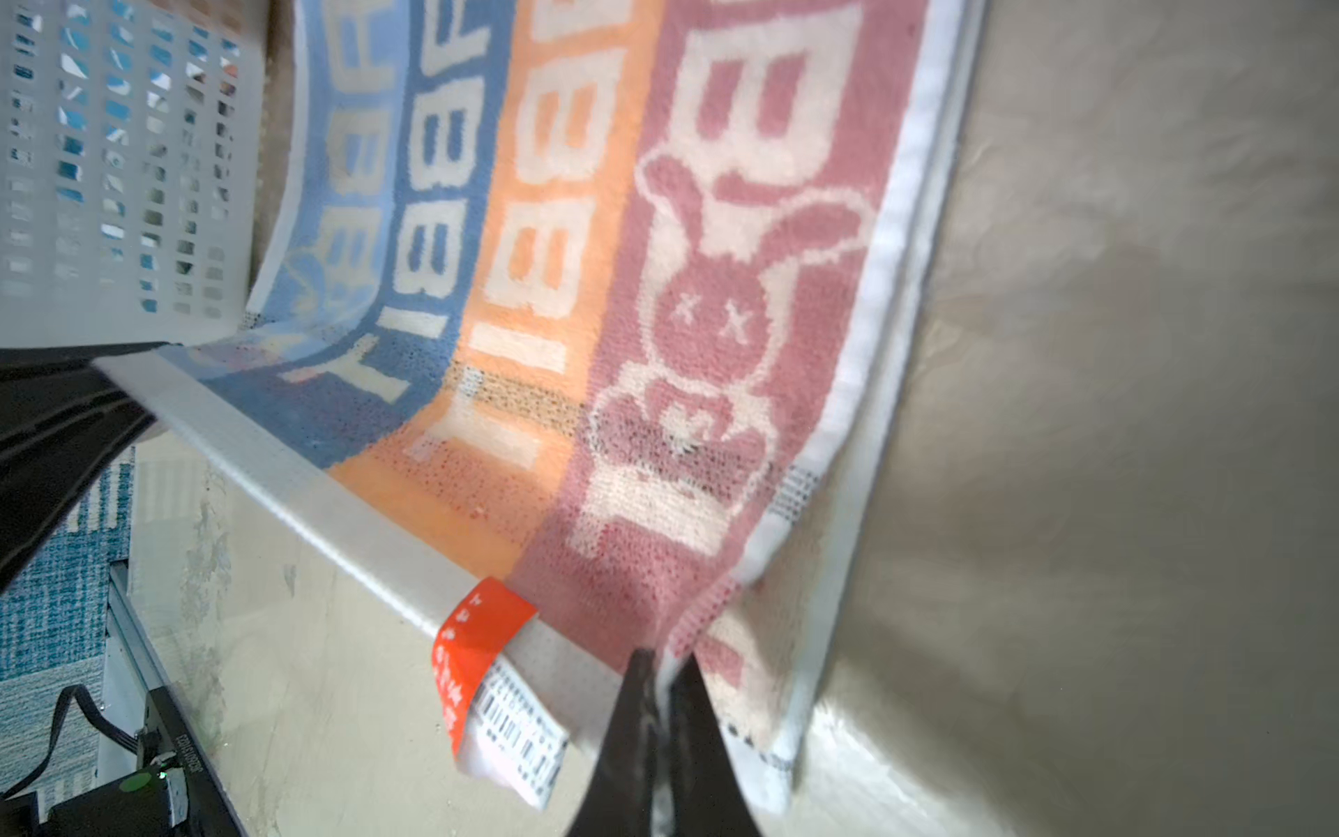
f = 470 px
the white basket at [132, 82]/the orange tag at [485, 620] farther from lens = The white basket
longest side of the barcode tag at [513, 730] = 2.3 cm
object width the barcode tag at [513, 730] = 1.6 cm
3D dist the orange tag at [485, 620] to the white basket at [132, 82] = 30.9 cm
